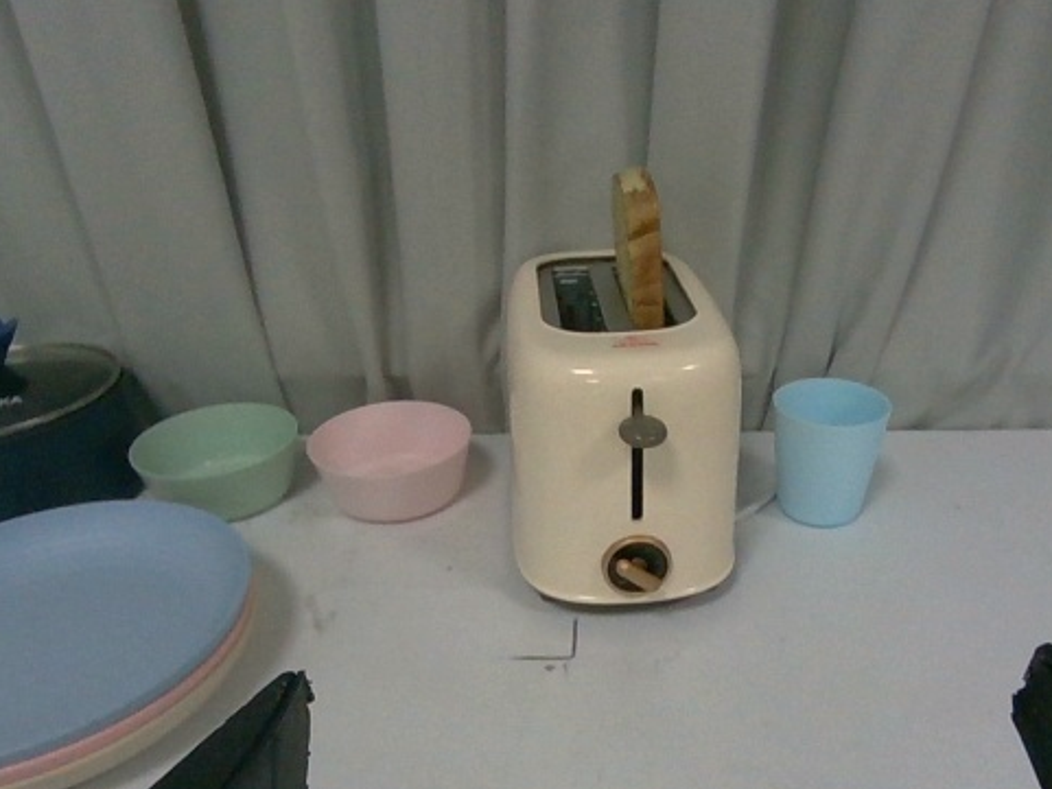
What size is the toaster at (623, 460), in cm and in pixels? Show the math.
Actual size: about 17.8 cm
Edge pixels: (623, 302), (623, 604)
Size in the image = 604 - 302 = 302 px
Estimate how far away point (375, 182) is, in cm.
60.2
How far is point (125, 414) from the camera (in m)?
0.636
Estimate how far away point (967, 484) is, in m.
0.642
